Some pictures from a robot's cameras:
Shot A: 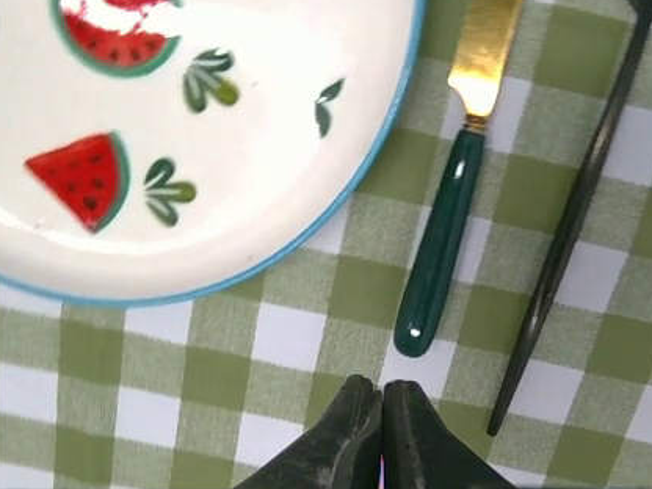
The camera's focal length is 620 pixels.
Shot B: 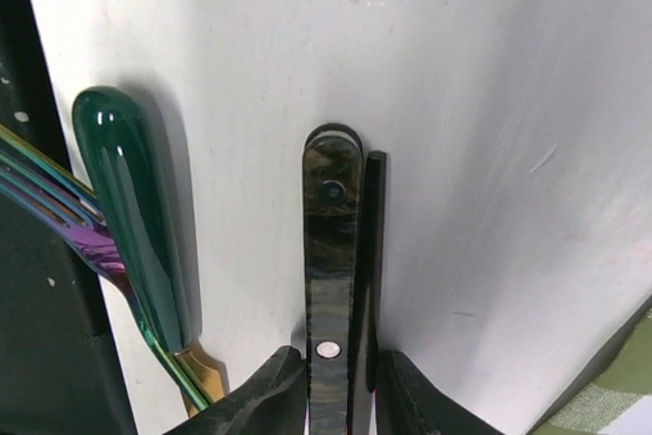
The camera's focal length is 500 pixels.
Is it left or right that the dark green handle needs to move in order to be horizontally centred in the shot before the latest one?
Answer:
left
